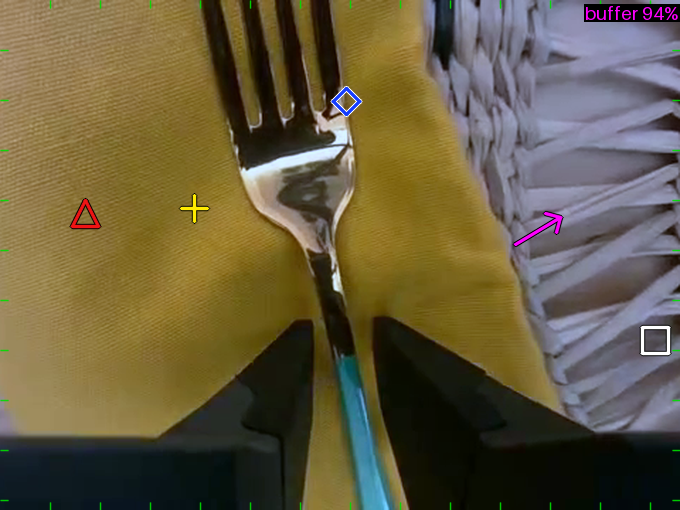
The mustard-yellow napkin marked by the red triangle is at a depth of 9.8 cm.
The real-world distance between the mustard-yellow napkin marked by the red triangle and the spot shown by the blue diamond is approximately 6.3 cm.
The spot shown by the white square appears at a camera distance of 11.7 cm.
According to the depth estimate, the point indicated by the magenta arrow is 10.9 cm from the camera.
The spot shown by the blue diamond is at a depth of 10.0 cm.
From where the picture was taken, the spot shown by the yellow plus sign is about 10.3 cm away.
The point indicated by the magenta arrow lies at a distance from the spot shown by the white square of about 4.0 cm.
